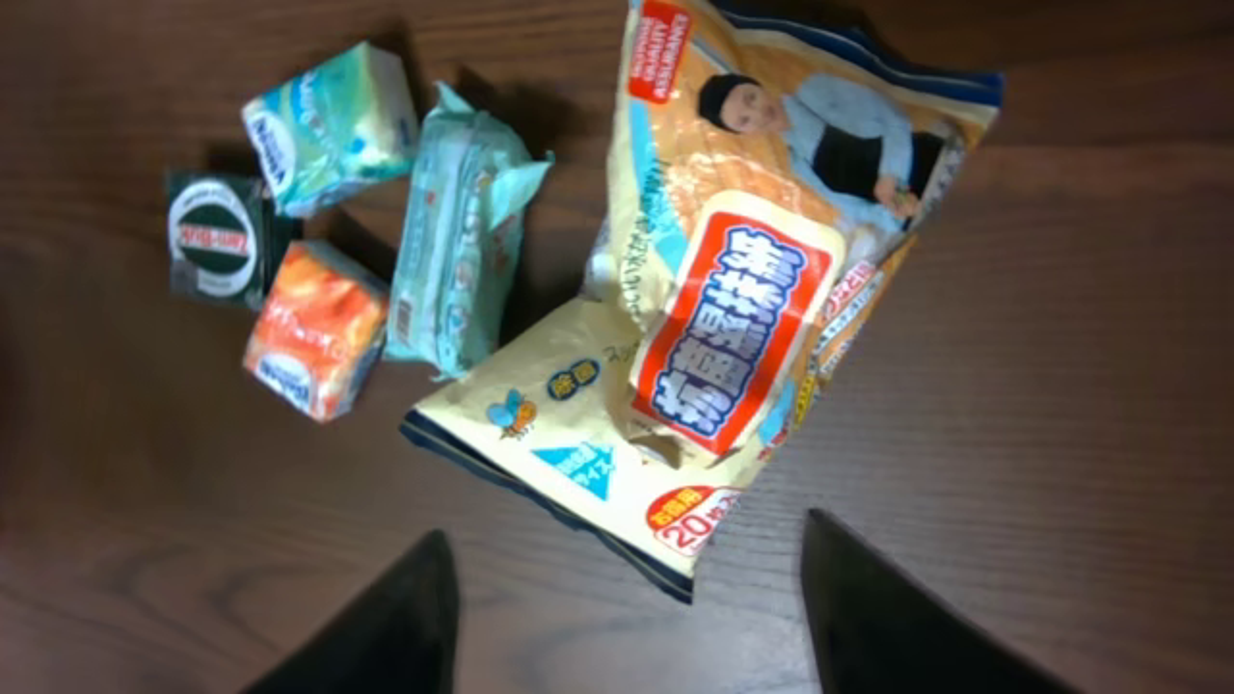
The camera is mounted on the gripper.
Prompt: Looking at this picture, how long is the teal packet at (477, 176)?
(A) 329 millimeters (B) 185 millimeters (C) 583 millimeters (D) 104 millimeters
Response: D

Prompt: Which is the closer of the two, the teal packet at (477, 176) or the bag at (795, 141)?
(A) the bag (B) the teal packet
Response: A

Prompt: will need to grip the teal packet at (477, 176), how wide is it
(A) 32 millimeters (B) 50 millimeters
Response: B

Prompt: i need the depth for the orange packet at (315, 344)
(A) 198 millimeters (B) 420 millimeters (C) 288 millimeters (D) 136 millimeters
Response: C

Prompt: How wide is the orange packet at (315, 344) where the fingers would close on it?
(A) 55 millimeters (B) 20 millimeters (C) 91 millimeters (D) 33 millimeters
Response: A

